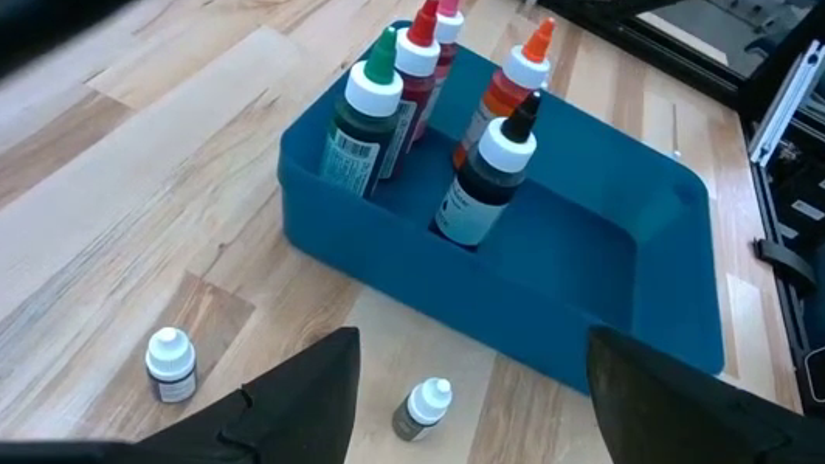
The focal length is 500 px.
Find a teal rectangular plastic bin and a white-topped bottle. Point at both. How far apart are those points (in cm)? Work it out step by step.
Teal rectangular plastic bin: at (591, 258), depth ≈ 38.7 cm
White-topped bottle: at (419, 413), depth ≈ 23.1 cm
Offset in the image plane ≈ 14.8 cm
Depth offset = 38.7 − 23.1 = 15.6 cm
Total distance = √(offset in the image plane² + depth offset²) = √(14.8² + 15.6²) = 21.5 cm
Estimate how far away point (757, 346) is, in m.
0.393
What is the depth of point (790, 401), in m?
0.369
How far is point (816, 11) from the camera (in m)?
0.581
